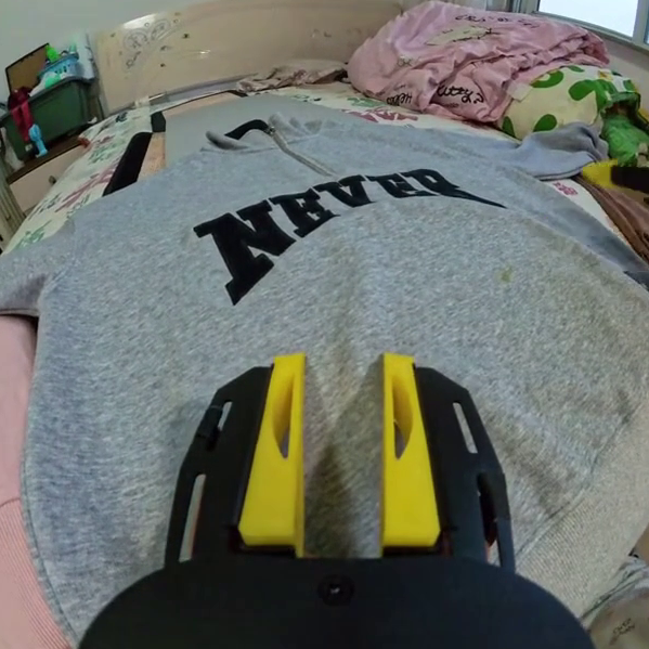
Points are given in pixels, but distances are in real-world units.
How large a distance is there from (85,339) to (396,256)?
28.4cm

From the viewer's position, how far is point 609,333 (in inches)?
8.34

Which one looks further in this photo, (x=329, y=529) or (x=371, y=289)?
(x=371, y=289)

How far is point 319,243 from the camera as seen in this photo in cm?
28.9

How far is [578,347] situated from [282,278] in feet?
0.869

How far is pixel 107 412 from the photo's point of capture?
0.578 feet

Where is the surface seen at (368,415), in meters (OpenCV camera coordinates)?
(0.027, 0.055, 0.178)

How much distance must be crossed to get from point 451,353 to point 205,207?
1.086 ft

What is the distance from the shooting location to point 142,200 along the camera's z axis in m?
0.391

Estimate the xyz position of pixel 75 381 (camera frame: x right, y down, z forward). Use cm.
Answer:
(-19.0, 3.9, 18.4)

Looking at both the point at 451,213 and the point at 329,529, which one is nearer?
the point at 329,529

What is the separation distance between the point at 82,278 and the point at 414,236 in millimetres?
347

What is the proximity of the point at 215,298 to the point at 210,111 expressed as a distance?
1.184 metres

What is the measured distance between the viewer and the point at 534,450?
0.155 m

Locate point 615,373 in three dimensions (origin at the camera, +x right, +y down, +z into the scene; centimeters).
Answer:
(24.9, 3.6, 18.4)

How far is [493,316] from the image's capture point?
0.230 meters

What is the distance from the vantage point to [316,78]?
138.4cm

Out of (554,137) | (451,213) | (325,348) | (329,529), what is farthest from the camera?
(554,137)

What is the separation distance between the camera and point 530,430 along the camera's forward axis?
0.164 m

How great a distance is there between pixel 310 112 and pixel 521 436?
3.187 feet

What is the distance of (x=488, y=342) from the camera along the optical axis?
0.213 m

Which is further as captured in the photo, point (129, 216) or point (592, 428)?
point (129, 216)

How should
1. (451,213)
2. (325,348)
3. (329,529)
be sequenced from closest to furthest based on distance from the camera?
(329,529) < (325,348) < (451,213)
